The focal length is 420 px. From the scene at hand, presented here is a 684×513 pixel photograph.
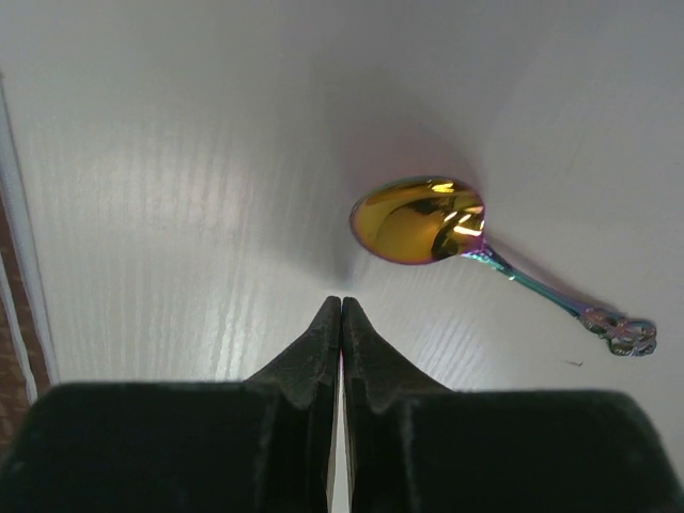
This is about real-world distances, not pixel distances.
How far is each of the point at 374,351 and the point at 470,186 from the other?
69mm

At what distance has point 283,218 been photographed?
137 millimetres

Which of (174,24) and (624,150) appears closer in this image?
(174,24)

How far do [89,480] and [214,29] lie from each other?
0.347ft

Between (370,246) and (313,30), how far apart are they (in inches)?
2.63

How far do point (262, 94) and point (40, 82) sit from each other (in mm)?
58

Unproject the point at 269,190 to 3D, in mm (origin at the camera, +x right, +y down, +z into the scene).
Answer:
(-24, -21, 131)

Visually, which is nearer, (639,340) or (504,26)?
(504,26)

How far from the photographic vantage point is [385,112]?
0.392 feet

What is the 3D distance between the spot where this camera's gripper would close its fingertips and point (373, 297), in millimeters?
17

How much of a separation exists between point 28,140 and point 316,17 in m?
0.09

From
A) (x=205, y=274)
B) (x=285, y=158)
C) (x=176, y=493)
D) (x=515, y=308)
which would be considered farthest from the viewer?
(x=515, y=308)

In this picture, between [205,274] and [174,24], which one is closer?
[174,24]

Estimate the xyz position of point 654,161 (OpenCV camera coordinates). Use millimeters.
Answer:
(101, -31, 135)

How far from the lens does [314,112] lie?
118 millimetres

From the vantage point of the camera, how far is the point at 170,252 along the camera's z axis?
0.466 feet

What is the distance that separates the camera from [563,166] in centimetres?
13.4

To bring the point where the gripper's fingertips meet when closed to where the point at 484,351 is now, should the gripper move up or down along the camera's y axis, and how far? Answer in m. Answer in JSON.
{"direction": "down", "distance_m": 0.025}

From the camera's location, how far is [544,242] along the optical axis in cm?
15.1

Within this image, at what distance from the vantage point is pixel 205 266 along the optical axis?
0.15m

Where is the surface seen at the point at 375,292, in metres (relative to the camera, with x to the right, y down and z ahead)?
(0.011, 0.014, 0.159)

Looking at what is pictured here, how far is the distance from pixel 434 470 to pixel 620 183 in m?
0.14

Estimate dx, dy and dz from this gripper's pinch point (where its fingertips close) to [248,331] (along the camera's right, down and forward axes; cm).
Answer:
(-3.7, 1.3, 1.7)

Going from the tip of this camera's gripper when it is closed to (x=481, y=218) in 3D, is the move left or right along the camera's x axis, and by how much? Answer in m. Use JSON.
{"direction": "right", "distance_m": 0.047}

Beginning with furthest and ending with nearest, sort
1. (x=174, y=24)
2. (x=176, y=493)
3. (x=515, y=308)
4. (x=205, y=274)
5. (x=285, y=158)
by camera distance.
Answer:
1. (x=515, y=308)
2. (x=205, y=274)
3. (x=285, y=158)
4. (x=174, y=24)
5. (x=176, y=493)

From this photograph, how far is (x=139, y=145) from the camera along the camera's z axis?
120mm

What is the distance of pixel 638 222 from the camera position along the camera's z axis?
0.15 meters
